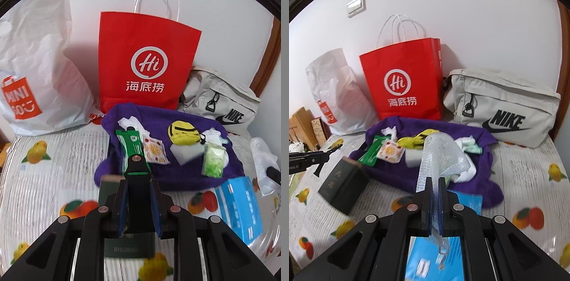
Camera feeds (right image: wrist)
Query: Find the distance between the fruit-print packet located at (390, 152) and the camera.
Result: ~33.6 cm
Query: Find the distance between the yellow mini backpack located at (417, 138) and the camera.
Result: ~29.3 cm
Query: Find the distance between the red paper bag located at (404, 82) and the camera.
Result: ~35.3 cm
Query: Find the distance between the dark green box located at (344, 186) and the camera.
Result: ~22.6 cm
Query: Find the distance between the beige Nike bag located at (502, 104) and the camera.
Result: ~28.9 cm
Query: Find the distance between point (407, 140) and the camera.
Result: ~29.6 cm
